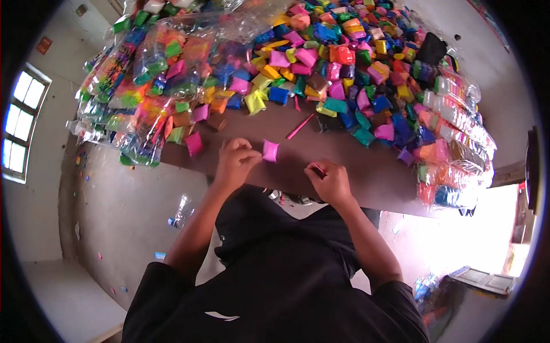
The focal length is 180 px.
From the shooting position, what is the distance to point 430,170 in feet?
1.159

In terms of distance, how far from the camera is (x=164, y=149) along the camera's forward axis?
498mm

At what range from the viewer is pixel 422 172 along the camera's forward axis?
1.292ft

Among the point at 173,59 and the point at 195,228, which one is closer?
the point at 195,228

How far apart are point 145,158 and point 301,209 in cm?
89.4

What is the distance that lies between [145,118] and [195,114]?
169mm

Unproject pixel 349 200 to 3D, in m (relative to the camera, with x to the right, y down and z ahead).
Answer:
(0.181, 0.068, 0.375)

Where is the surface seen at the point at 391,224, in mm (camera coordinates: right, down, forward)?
(854, 386, 1003)

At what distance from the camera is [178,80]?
15.80 inches

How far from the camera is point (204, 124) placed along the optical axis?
1.579 feet

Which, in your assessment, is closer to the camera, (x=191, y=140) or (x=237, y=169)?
(x=237, y=169)

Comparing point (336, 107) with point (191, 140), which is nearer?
point (336, 107)

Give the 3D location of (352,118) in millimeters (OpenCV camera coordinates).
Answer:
(230, -149, 445)

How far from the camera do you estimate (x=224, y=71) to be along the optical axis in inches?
18.35

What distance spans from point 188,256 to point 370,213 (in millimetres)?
556

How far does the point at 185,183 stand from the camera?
1377mm

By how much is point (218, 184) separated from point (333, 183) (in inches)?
10.45

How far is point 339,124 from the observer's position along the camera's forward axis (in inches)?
17.93

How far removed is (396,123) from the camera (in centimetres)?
42.2

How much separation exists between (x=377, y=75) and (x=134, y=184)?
5.921ft

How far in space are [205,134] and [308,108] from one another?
1.034 feet
